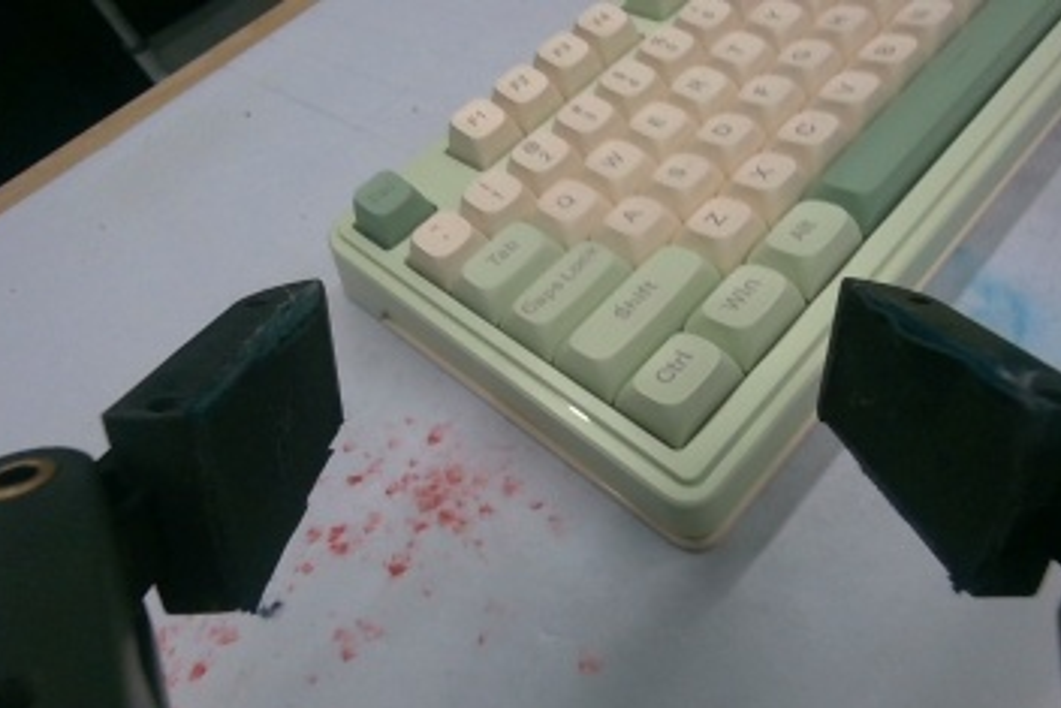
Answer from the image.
Does nudging the green space bar on its right side, as the camera sees it, move it closer or farther, relative to the Ctrl key @ <682, 384>?
(1) farther (2) closer

(2)

If I put my fingers on the right side of the Ctrl key @ <682, 384>, from the camera's view, are they between the Ctrl key @ <682, 384> and the green space bar?
(1) no (2) yes

(2)

